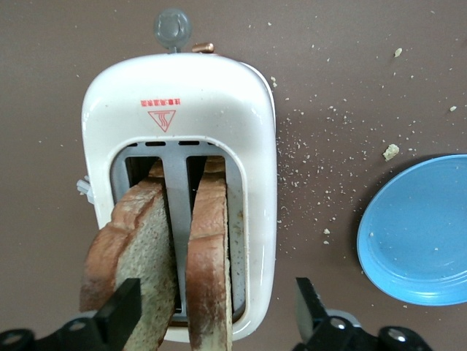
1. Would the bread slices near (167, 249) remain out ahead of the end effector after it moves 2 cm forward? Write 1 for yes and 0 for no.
1
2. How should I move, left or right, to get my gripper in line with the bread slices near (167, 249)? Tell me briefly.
Left, as far as I can tell.
